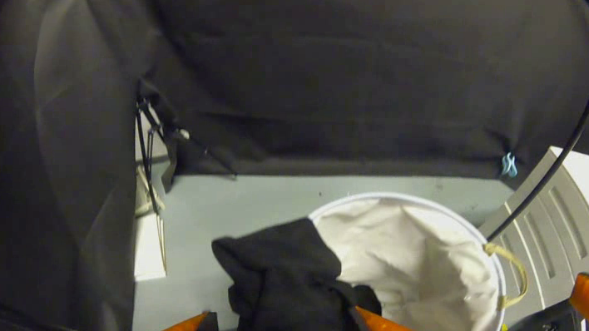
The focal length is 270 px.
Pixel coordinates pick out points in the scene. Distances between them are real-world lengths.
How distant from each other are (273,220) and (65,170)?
0.673 meters

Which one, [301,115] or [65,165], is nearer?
[65,165]

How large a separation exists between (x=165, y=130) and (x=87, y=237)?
1.614 feet

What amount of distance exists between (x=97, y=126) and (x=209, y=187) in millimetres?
498

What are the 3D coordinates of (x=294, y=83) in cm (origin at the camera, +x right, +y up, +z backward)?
(0.4, 29.3, -80.1)

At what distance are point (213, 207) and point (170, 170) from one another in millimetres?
258

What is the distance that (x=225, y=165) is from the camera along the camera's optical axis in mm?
984

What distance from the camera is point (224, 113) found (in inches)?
34.32

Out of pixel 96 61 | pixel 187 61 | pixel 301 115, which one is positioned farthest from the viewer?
pixel 301 115

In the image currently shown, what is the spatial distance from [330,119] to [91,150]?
76.6cm

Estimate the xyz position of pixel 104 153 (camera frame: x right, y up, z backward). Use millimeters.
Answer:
(-561, 63, -648)

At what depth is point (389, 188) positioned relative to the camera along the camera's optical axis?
0.985 metres

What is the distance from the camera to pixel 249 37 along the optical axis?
0.681m

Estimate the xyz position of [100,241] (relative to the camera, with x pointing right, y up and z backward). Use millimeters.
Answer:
(-562, -229, -588)

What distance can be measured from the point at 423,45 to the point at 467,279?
738mm

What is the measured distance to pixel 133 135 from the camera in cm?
76.0

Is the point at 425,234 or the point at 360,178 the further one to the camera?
the point at 360,178

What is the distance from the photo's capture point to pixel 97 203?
61.3cm

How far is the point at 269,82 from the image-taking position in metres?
0.795

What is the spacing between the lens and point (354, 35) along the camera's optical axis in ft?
2.235

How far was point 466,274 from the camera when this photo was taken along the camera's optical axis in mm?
348

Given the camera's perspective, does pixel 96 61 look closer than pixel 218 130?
Yes

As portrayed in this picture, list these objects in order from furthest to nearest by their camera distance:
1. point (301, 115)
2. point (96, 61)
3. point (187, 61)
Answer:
1. point (301, 115)
2. point (187, 61)
3. point (96, 61)
